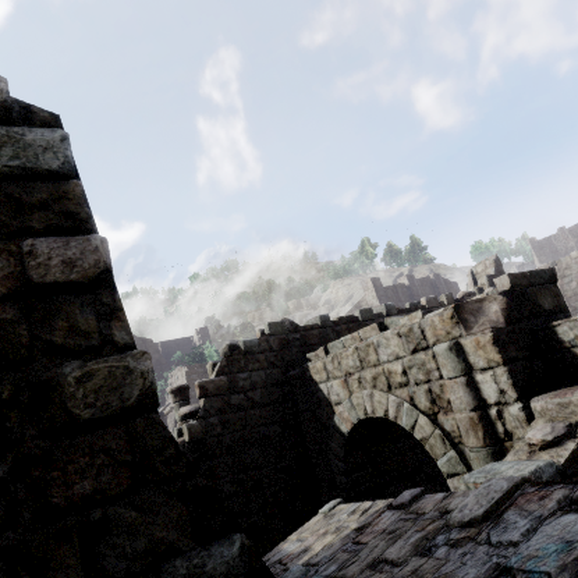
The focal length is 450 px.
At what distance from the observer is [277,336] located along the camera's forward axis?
11.1m

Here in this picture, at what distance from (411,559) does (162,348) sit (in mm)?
61065

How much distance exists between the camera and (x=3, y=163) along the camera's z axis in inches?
125

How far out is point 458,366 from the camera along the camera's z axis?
21.9ft

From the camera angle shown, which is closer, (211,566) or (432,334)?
(211,566)

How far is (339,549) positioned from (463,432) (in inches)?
167

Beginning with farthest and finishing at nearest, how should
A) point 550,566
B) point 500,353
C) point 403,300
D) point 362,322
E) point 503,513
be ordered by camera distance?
point 403,300, point 362,322, point 500,353, point 503,513, point 550,566

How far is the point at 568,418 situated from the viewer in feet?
18.2

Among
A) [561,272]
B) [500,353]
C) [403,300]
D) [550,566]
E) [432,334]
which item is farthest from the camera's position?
[403,300]

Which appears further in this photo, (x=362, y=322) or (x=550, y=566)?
(x=362, y=322)

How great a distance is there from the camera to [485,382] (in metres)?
6.49

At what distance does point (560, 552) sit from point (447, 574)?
50 centimetres

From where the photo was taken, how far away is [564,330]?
6373mm

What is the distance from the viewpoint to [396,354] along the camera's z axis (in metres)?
7.90

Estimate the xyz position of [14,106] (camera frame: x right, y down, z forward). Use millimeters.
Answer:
(-2176, -1443, 3401)

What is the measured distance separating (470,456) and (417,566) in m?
5.34

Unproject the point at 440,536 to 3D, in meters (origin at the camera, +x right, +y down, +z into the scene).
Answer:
(0.74, 1.22, 2.24)

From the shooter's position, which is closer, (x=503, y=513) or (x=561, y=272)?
(x=503, y=513)

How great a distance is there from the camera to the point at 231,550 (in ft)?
9.93

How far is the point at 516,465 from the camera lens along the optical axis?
4.87 metres

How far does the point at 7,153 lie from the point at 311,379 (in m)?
8.09

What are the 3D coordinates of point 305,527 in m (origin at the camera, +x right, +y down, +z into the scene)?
(0.16, 2.38, 4.47)

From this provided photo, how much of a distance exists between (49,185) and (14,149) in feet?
1.16
